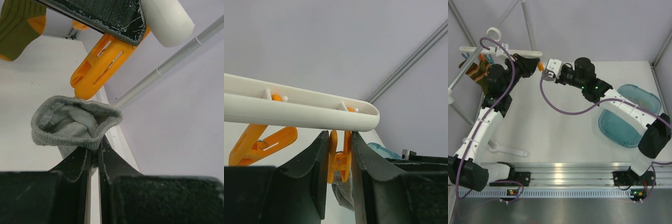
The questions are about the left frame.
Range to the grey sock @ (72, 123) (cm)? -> The depth is 12.2 centimeters.
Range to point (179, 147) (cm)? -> The depth is 51.7 centimeters.
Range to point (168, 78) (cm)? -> The depth is 51.1 centimeters.
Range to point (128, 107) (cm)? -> The depth is 62.1 centimeters.
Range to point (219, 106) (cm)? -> The depth is 43.5 centimeters.
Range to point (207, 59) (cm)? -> The depth is 43.8 centimeters.
